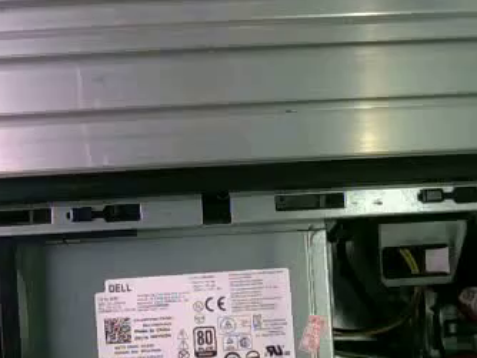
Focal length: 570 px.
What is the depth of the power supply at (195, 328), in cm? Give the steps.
Actual size: about 11.2 cm
Edge pixels: (24, 338), (309, 322)
Apparent size = sqrt((309 - 24)^2 + (338 - 322)^2) = 285 px
Depth = focal length * actual size / apparent size = 570 * 11.2 / 285 = 22.4 cm
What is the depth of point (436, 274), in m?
0.228
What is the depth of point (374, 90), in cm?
38.9
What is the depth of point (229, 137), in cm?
38.6
